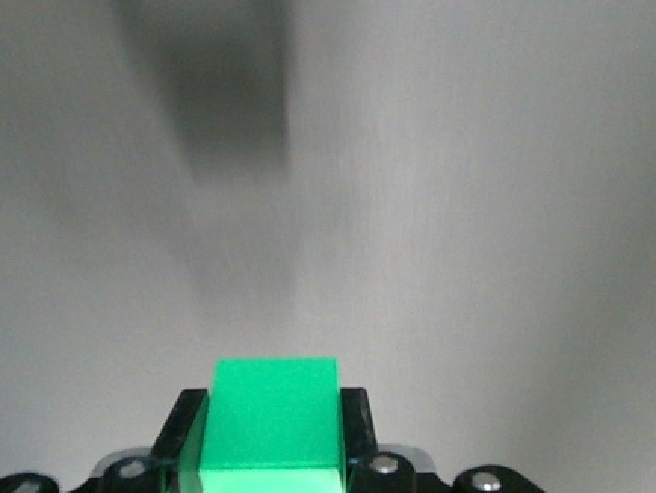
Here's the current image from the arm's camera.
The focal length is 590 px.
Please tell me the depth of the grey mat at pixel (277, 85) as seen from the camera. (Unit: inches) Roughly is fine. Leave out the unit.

8

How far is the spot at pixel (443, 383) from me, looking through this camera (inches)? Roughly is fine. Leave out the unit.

12

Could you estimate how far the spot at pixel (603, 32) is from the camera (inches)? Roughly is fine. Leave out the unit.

7

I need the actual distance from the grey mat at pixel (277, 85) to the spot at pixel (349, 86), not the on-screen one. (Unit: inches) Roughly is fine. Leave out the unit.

1

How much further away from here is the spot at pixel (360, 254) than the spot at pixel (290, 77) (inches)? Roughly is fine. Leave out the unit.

2

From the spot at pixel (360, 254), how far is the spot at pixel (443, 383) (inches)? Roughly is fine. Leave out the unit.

4

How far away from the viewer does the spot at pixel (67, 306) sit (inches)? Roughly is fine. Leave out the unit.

10

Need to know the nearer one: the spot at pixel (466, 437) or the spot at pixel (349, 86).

spot at pixel (349, 86)

